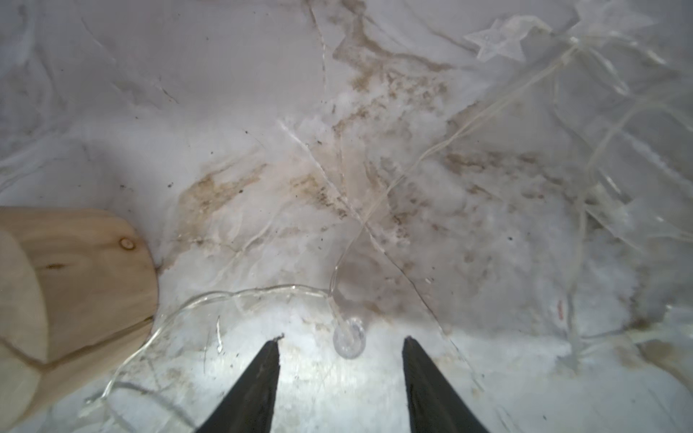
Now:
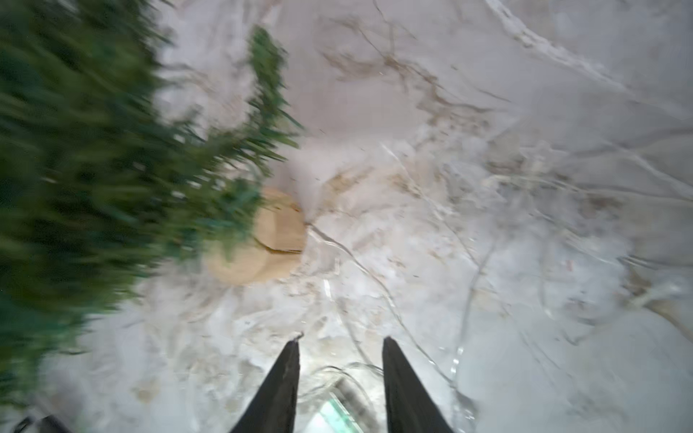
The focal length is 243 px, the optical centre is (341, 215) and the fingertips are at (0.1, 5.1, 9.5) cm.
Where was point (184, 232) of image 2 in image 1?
out of view
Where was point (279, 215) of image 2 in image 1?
[56, 283]
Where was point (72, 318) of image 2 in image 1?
out of view
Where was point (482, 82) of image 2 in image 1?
[435, 17]
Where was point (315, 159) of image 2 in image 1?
[161, 149]
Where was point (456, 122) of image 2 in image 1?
[398, 86]
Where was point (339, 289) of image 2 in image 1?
[225, 375]
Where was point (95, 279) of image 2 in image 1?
out of view
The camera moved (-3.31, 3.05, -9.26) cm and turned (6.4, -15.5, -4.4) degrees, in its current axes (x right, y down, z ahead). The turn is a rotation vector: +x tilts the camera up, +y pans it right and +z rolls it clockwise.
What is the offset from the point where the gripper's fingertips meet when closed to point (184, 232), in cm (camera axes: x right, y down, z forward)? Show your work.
In image 1: out of view, so can't triangulate
Estimated depth ~ 10.1 cm
Right of the camera = (x - centre x) * depth / focal length = (184 - 341) * 10.1 / 243 = -6.5 cm
Down from the camera = (y - centre y) * depth / focal length = (232 - 215) * 10.1 / 243 = 0.7 cm
From the fingertips = (right, down, depth) - fingertips = (-6.5, 0.7, 10.1) - (0.1, 5.1, 9.5) = (-6.6, -4.4, 0.6) cm
Between the fingers? no
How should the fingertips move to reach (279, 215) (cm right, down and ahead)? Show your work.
In image 1: (56, 283)
Lens distortion: small
With the camera's turn undone = (56, 283) rotated by (-6.4, 15.5, 4.4) degrees = (168, 279)
Disparity in x = 168 - 279 = -111 px
Pixels from centre = 168 - 341 = -173 px
Depth = (focal length * move right - pixels from centre * move ahead) / disparity = (243 * (-3.31) - (-173) * (-9.26)) / (-111) = (-804.33 - 1601.98) / (-111) = -2406.31 / (-111) = 21.7 cm
Right of the camera = (x - centre x) * depth / focal length = (279 - 341) * 21.7 / 243 = -5.5 cm
Down from the camera = (y - centre y) * depth / focal length = (215 - 215) * 21.7 / 243 = 0.0 cm
From the fingertips = (right, down, depth) - fingertips = (-5.5, 0.0, 21.7) - (0.1, 5.1, 9.5) = (-5.6, -5.1, 12.2) cm
Between the fingers? no
